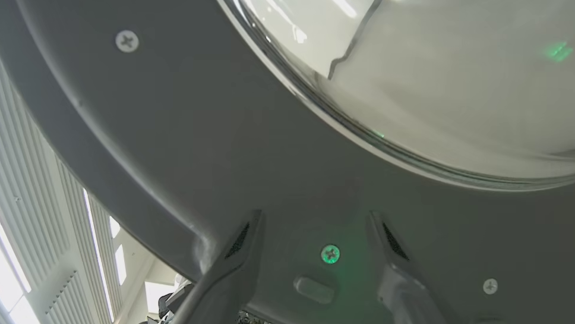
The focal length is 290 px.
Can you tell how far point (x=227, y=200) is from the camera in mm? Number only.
110
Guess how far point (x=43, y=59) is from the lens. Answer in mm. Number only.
97
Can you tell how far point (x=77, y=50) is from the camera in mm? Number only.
100
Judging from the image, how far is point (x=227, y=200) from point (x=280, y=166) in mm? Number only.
23
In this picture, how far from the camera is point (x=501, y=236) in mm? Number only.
111
